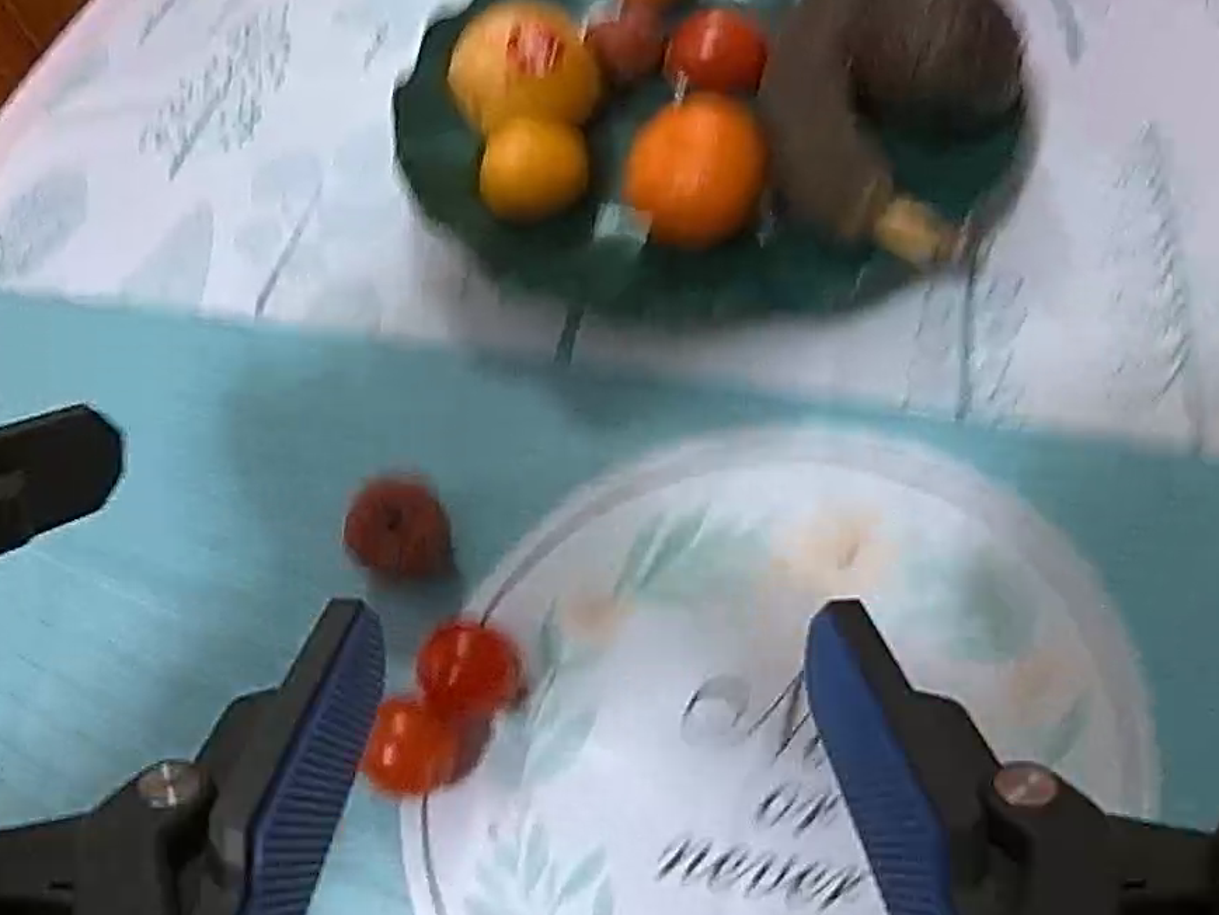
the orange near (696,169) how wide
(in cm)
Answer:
Approximately 4.3cm.
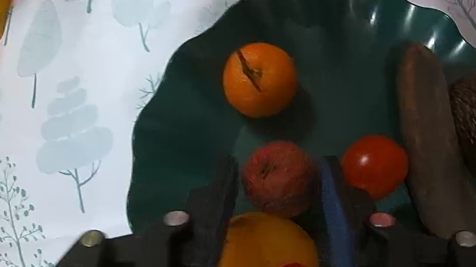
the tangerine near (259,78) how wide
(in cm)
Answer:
Approximately 3.8cm.
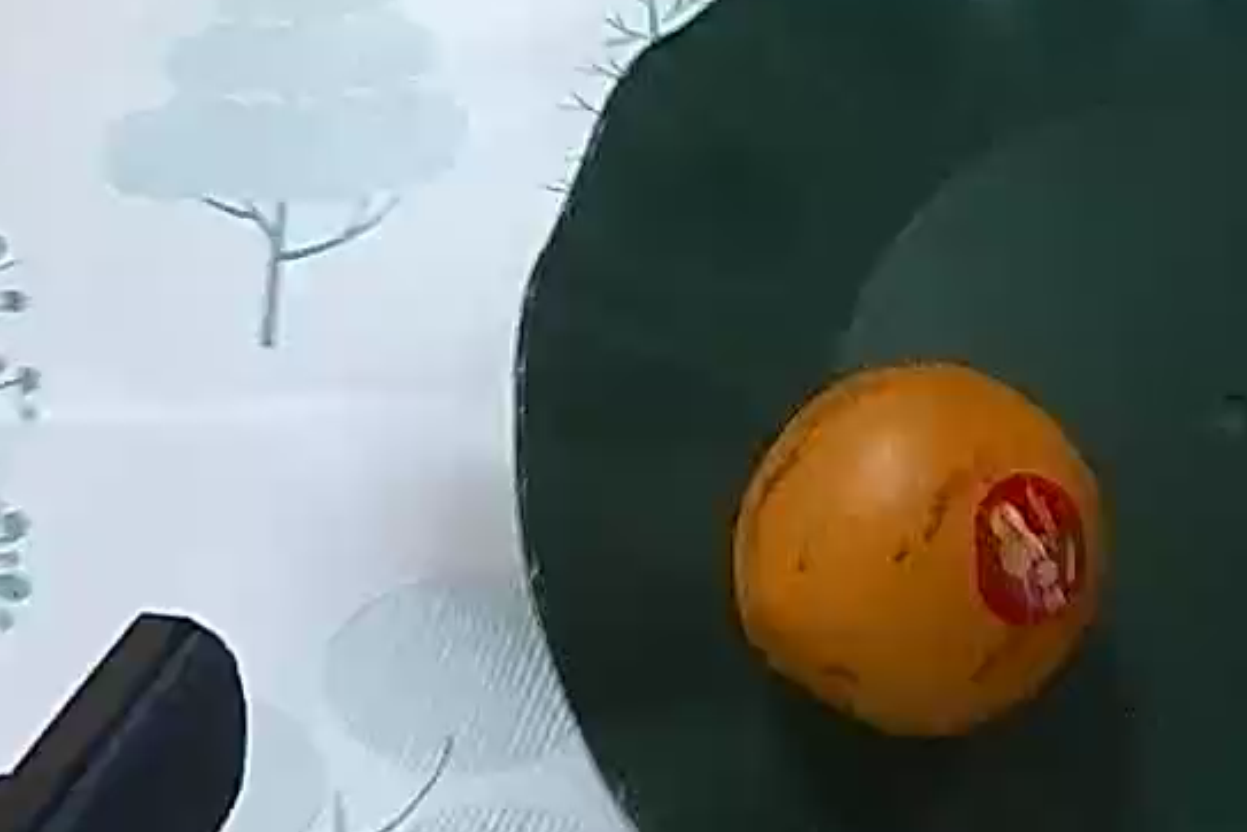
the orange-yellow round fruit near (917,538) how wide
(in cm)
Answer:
Approximately 4.9cm.
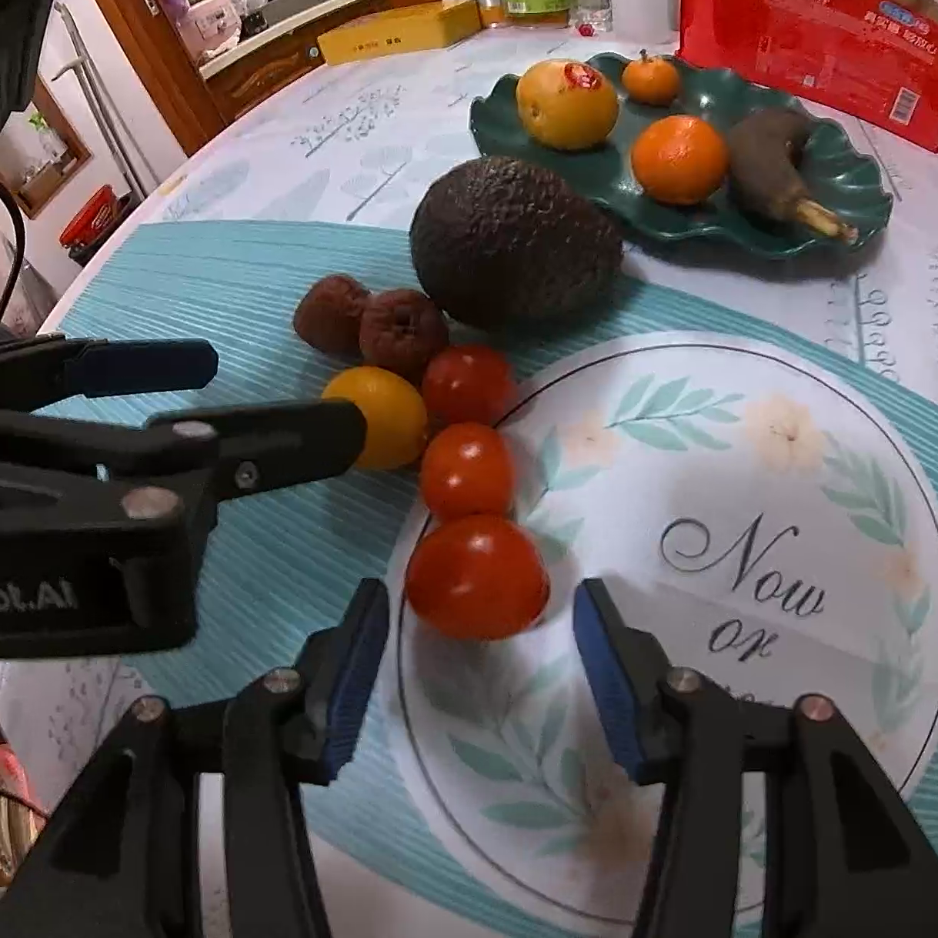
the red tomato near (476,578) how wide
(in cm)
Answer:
Approximately 3.5cm.
